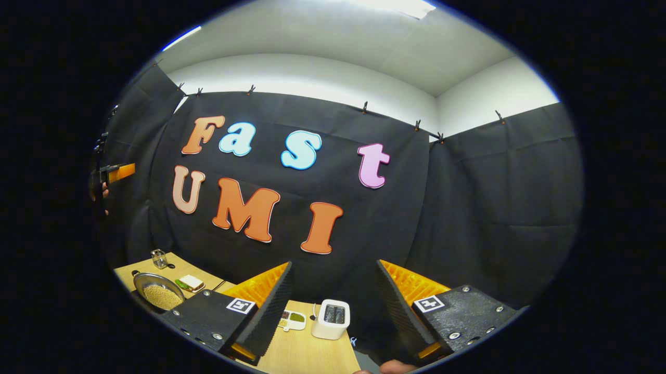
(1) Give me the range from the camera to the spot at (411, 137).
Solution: I'd say 779 mm.
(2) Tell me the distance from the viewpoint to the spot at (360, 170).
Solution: Depth: 723 mm.
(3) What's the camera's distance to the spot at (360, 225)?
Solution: Its depth is about 701 mm.
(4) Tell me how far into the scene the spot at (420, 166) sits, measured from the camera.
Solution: About 754 mm from the camera.
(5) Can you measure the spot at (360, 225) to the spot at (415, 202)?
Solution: ~307 mm
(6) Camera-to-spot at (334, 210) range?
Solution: Its depth is about 690 mm.
